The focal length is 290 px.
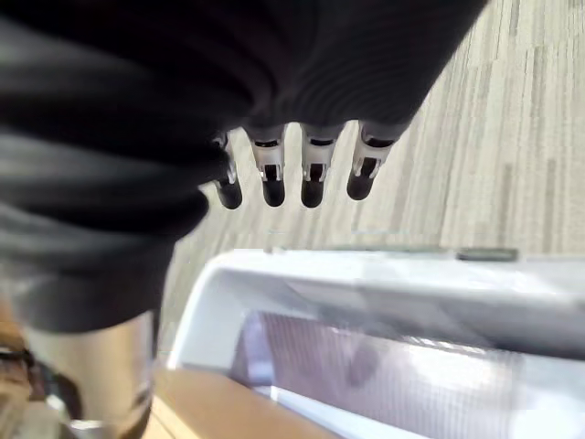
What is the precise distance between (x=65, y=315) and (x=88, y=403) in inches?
1.34

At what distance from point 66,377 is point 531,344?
0.779ft

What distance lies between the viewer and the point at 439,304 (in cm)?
17.7

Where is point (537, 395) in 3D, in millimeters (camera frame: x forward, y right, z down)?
(186, 169, 106)

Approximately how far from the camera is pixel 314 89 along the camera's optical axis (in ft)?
0.24

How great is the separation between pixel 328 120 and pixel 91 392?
10.8cm

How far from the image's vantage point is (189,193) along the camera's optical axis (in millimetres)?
60

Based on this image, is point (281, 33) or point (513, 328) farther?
point (513, 328)

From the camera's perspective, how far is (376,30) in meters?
0.06

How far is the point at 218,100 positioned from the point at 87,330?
0.07m

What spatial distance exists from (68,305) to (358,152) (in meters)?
0.12

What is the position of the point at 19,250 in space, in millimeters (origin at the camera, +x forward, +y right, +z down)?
(53, -48, 3)

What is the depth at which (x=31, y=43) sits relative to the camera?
1.50 inches

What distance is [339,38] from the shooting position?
0.06m

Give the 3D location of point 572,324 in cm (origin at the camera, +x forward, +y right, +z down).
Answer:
(14.4, 14.9, 4.6)

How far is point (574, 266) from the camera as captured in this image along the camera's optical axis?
0.444 feet

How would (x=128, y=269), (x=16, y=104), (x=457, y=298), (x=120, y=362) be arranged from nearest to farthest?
(x=16, y=104)
(x=128, y=269)
(x=120, y=362)
(x=457, y=298)

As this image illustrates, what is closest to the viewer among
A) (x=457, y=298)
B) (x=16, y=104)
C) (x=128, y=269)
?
(x=16, y=104)

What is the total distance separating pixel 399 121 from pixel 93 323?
10.9cm

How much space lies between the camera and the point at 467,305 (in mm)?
167

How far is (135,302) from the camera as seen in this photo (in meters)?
0.07

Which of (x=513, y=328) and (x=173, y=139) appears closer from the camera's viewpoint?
(x=173, y=139)

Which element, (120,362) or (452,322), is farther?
(452,322)
